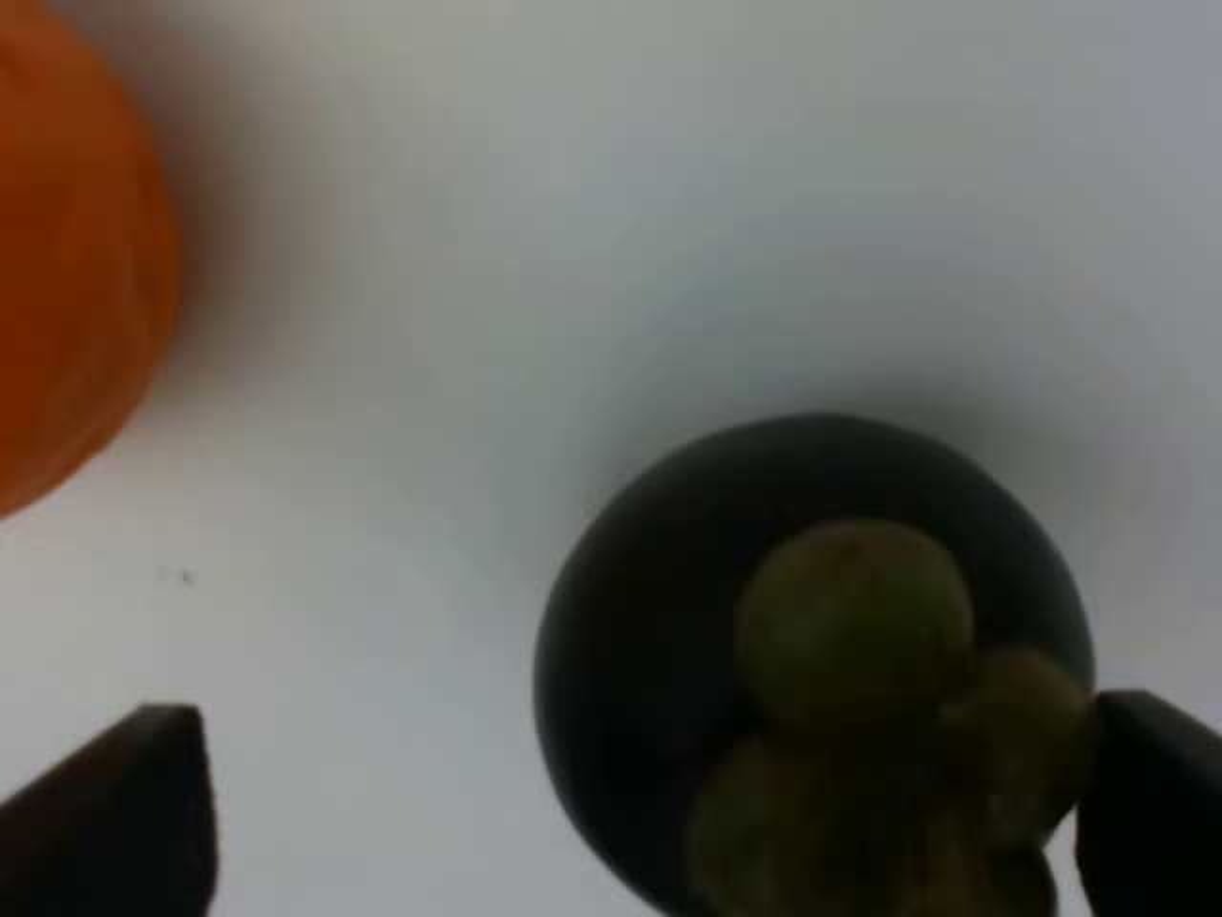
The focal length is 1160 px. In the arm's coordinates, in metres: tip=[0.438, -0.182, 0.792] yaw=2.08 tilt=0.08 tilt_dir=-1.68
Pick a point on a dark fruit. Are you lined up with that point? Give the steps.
Dark fruit: at (823, 671)
Where the gripper would land: (640, 709)
Error right in the picture ≈ 0.018 m
Error up in the picture ≈ 0.012 m
Picture right, in the arm's axes = (cos(yaw), sin(yaw)) = (cos(2.08), sin(2.08)) = (-0.487, 0.873)
Picture up, in the arm's axes = (-sin(yaw), cos(yaw)) = (-0.873, -0.487)
Move = error right × picture right + error up × picture up = 0.018 × (-0.487, 0.873) + 0.012 × (-0.873, -0.487) = (-0.019, 0.010) m
Goal = tip + move = (0.438, -0.182) + (-0.019, 0.010) = (0.419, -0.172) m
Length of the move = √((-0.019)² + 0.010²) = 0.021 m
Lined up (within 0.02 m)? 0.021 ≥ 0.02, so no
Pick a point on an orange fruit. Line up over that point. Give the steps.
Orange fruit: at (67, 289)
Where the gripper would land: (640, 709)
Error right in the picture ≈ -0.059 m
Error up in the picture ≈ 0.044 m
Picture right, in the arm's axes = (cos(yaw), sin(yaw)) = (cos(2.08), sin(2.08)) = (-0.487, 0.873)
Picture up, in the arm's axes = (-sin(yaw), cos(yaw)) = (-0.873, -0.487)
Move = error right × picture right + error up × picture up = -0.059 × (-0.487, 0.873) + 0.044 × (-0.873, -0.487) = (-0.010, -0.073) m
Goal = tip + move = (0.438, -0.182) + (-0.010, -0.073) = (0.428, -0.255) m
Length of the move = √((-0.010)² + (-0.073)²) = 0.074 m
Lined up before moving (within 0.02 m)? 0.074 ≥ 0.02, so no
